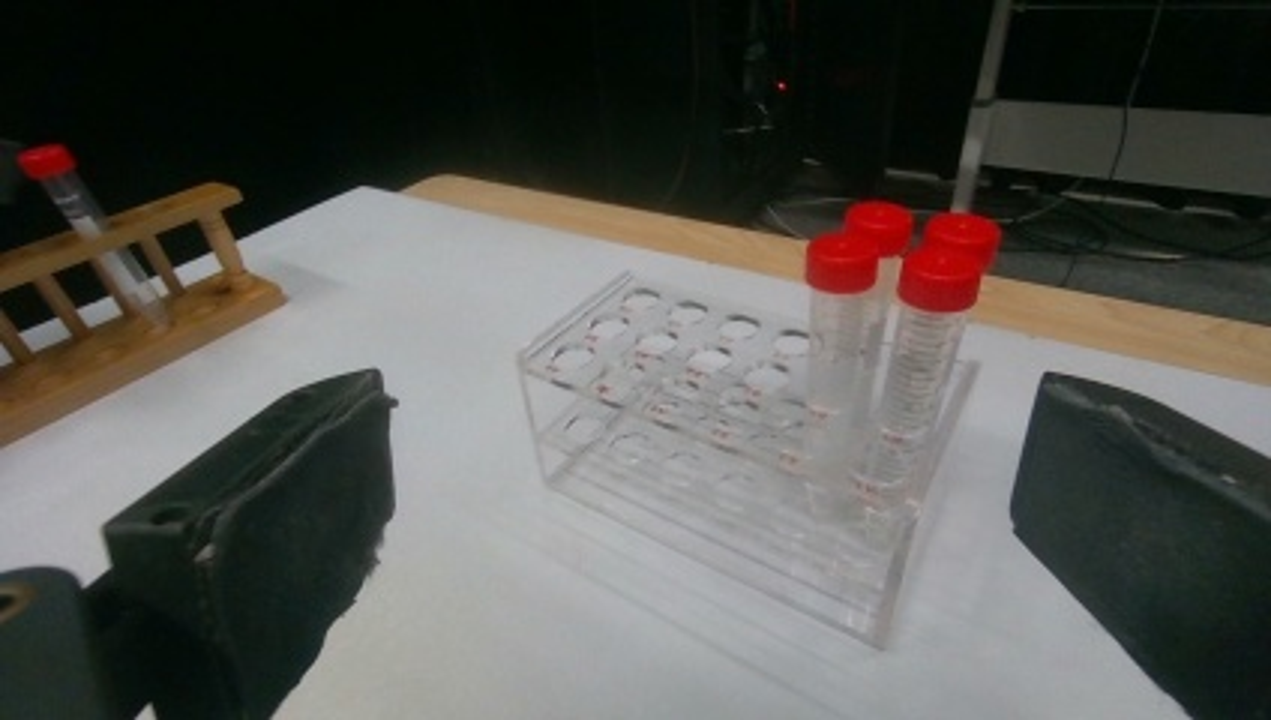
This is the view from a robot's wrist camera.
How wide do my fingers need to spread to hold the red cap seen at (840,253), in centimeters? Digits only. 1.9
